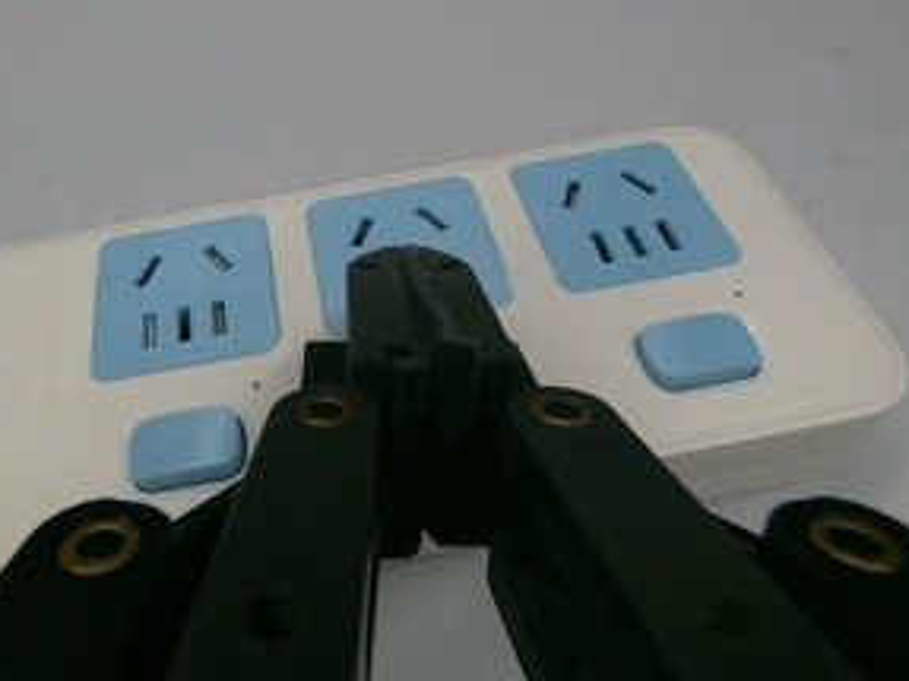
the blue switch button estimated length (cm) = 1.9
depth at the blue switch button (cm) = 11.1
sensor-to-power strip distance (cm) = 12.0
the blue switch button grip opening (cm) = 1.1
